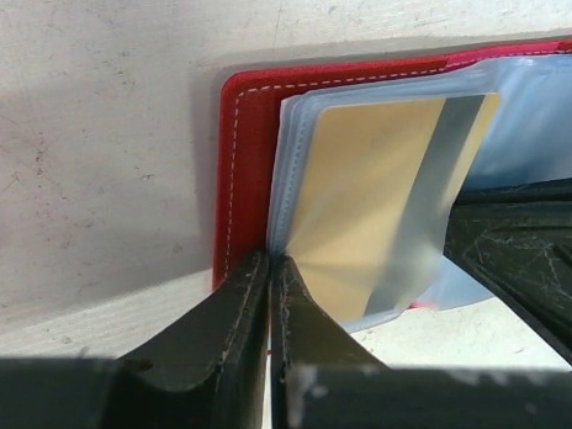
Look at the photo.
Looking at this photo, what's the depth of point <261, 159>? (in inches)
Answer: 5 inches.
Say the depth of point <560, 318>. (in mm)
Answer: 155 millimetres.
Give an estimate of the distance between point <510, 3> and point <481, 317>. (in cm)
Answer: 15 centimetres.
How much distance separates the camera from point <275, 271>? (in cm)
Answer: 14 centimetres.
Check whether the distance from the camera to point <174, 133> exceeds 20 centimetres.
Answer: No.
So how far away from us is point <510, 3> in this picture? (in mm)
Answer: 139 millimetres.
